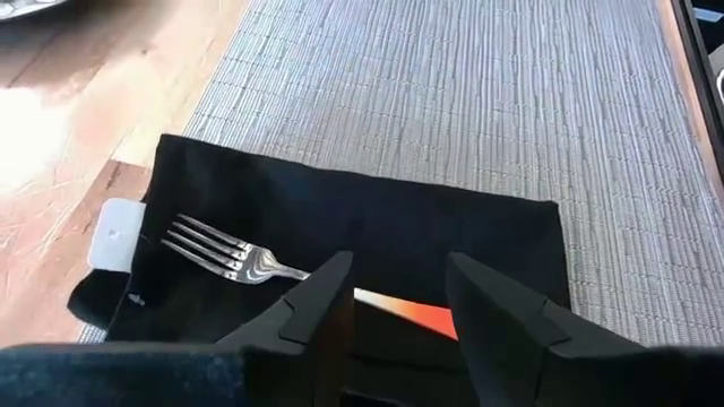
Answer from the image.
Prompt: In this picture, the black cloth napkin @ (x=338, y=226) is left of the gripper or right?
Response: Left

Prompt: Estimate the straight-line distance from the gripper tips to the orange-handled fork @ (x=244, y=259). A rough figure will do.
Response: 11 centimeters

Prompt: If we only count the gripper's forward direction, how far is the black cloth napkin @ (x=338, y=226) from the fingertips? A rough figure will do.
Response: 10 centimeters

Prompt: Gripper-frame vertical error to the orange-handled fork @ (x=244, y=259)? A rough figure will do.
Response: Down by 4 centimeters

